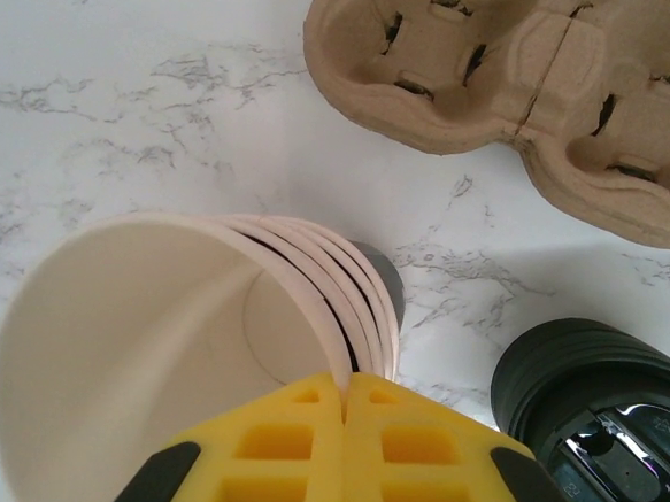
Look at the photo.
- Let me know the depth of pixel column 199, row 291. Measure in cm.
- approximately 16.0 cm
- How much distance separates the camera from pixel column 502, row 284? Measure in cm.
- approximately 25.3 cm
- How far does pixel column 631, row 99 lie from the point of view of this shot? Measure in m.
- approximately 0.211 m
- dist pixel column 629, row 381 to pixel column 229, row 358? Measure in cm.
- approximately 15.6 cm
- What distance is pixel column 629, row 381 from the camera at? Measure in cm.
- approximately 17.1 cm
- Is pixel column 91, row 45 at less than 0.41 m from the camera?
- yes
